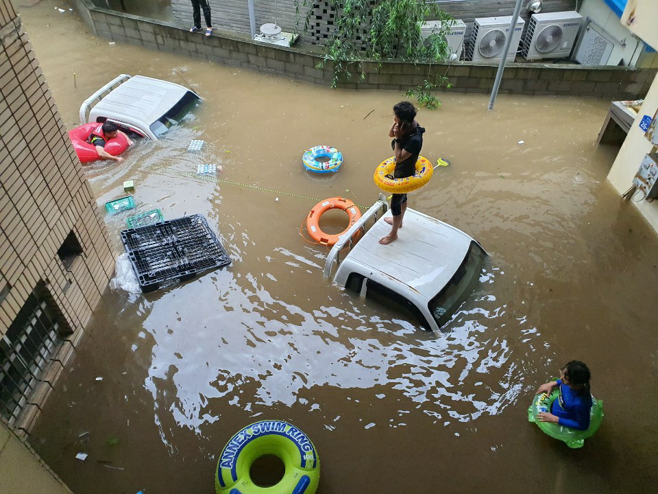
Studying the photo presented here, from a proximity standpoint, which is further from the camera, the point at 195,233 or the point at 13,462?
the point at 195,233

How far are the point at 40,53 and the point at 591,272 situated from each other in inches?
531

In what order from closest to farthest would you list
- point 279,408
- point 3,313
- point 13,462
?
point 13,462
point 3,313
point 279,408

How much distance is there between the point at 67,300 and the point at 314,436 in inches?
132

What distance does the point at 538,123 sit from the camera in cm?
956

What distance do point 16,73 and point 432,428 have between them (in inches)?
222

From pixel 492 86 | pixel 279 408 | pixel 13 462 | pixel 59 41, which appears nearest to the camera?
pixel 13 462

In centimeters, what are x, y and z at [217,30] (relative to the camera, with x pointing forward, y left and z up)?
(1175, 283, 550)

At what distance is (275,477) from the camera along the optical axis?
484 centimetres

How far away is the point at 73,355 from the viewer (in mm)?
5680

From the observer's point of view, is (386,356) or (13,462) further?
(386,356)

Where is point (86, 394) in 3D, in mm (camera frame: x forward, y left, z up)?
(5379, 2820, -1711)

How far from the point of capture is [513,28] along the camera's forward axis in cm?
878

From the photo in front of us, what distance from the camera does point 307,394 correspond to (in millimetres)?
5477

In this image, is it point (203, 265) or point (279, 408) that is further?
point (203, 265)

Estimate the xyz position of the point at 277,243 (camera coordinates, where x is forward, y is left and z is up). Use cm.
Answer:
(722, 80, 5)

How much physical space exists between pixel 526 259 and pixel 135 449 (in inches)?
225

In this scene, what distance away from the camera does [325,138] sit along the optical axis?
366 inches

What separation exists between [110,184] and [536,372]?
24.3 feet

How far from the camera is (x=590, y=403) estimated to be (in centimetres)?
448

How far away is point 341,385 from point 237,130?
596cm

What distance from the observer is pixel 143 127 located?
8773 millimetres

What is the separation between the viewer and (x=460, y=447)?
16.5 ft
